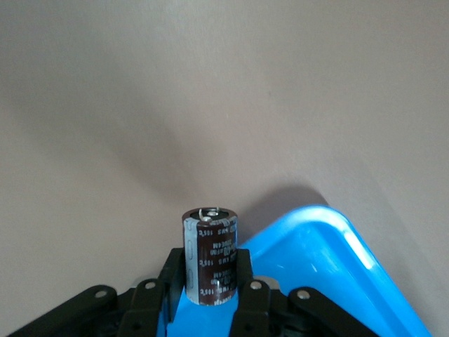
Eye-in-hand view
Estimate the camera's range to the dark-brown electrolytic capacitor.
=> 13.7 cm.
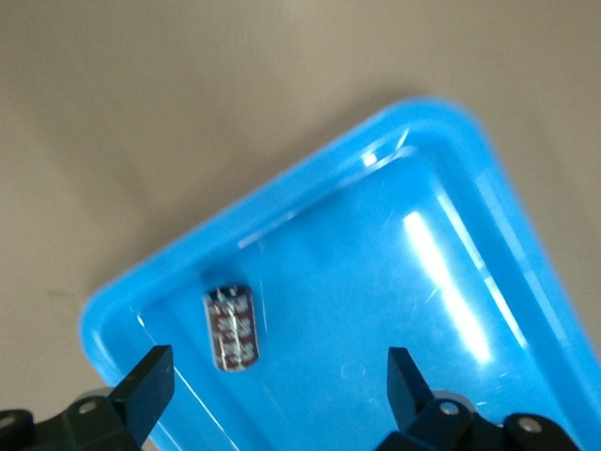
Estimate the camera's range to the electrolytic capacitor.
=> 21.3 cm.
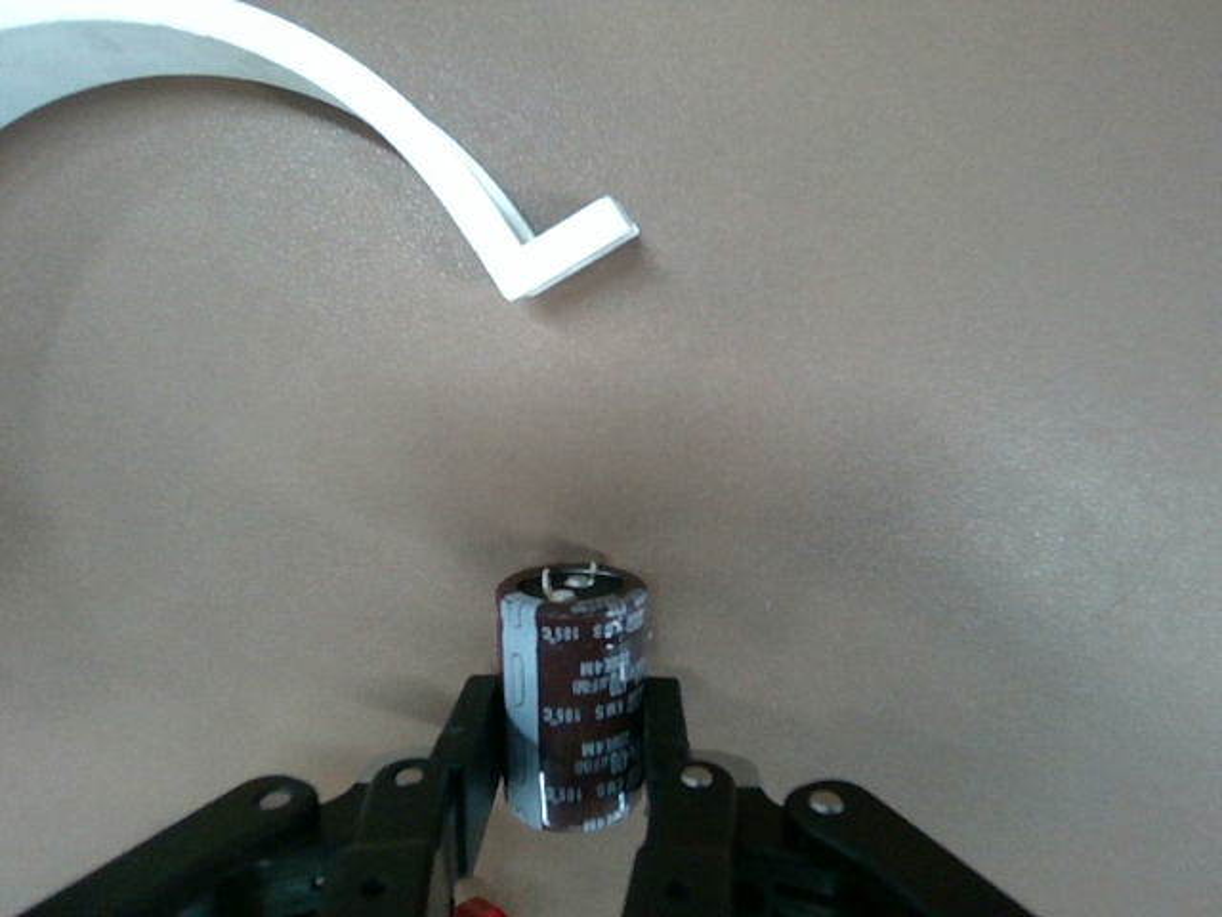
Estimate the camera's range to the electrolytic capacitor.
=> 13.7 cm.
